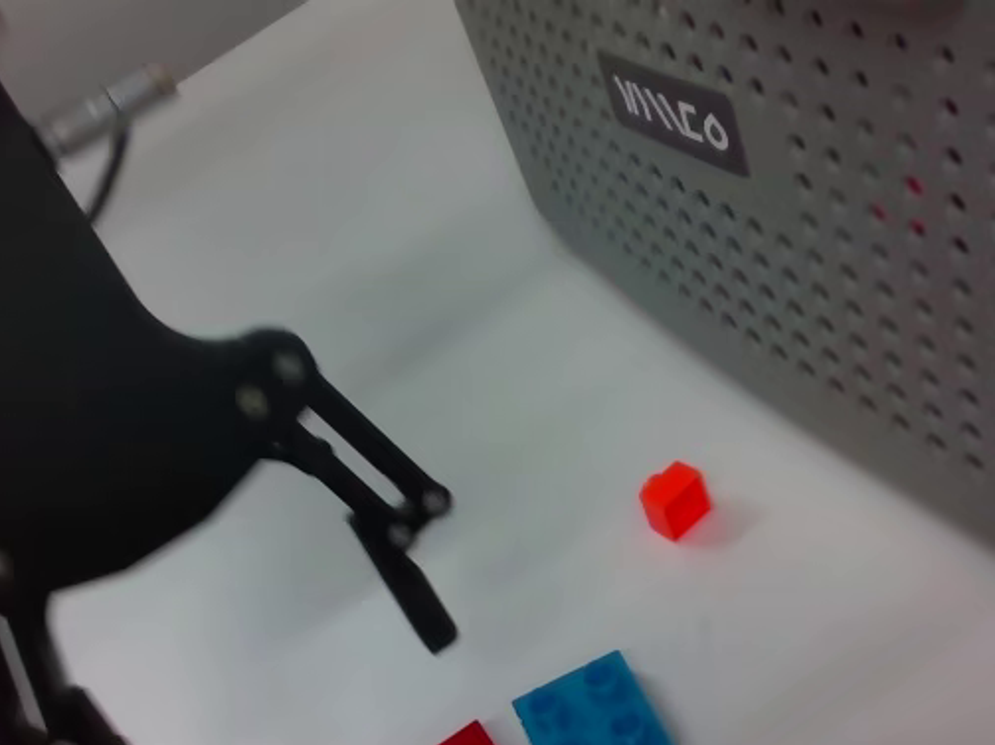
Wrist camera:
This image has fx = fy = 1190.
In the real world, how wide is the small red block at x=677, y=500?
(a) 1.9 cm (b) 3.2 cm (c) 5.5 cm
(a) 1.9 cm

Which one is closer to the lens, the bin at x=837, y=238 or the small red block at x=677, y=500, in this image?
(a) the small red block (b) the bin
(b) the bin

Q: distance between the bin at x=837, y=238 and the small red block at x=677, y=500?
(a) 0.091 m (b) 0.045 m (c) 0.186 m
(a) 0.091 m

